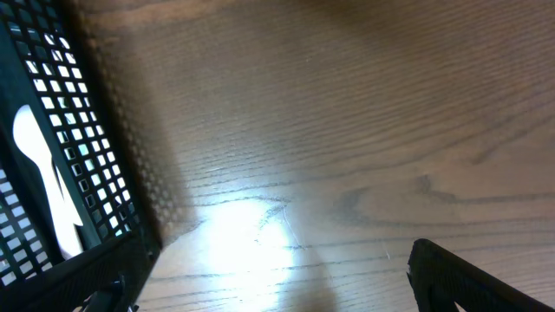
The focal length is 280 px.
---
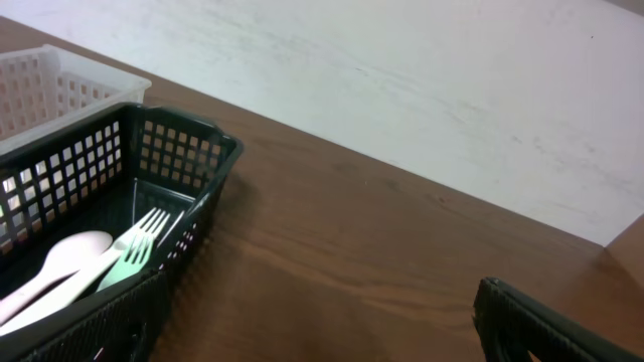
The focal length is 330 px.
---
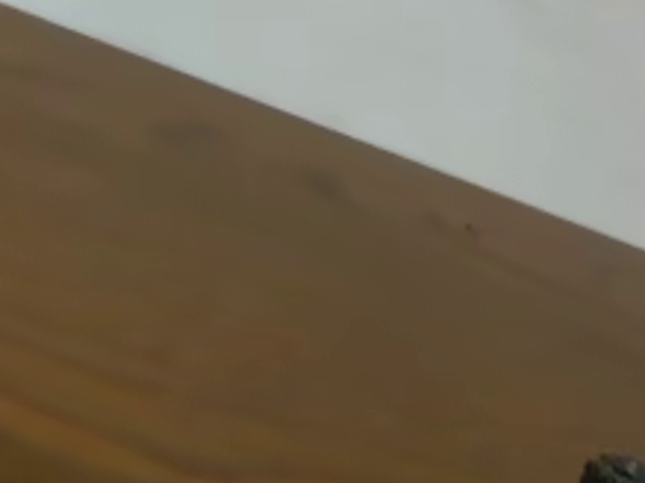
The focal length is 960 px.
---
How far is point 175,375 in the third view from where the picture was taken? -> 37.7 cm
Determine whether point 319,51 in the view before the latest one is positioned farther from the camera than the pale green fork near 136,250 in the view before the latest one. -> yes
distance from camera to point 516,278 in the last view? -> 58.0 cm
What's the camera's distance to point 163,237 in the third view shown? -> 45.1 cm
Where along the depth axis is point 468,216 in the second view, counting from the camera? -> 55.4 cm
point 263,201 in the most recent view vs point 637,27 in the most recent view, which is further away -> point 637,27 in the most recent view
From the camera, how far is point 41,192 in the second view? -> 24.0 cm
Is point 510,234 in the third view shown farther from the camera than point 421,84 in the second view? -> yes
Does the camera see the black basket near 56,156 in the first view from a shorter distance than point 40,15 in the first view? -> yes
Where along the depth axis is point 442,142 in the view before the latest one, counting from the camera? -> 57.9 cm
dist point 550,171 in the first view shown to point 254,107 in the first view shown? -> 27.5 cm
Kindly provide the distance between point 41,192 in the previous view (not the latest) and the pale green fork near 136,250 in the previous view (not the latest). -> 7.9 cm
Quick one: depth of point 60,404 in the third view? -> 33.6 cm
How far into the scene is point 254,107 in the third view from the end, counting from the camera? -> 25.4 cm
